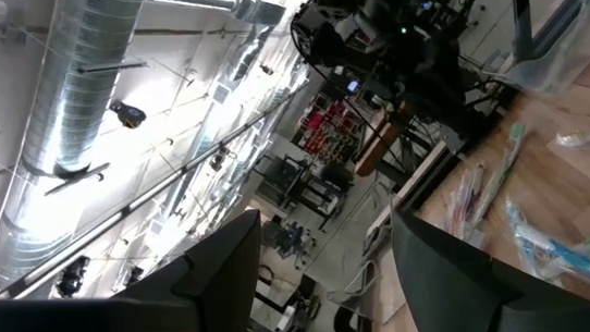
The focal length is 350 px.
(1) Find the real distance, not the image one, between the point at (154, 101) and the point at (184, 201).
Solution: 1.85 m
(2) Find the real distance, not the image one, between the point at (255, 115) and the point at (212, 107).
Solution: 0.69 m
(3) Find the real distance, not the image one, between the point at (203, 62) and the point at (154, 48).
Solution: 1.18 m
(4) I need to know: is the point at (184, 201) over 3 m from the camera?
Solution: Yes
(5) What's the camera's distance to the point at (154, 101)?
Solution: 4.40 m
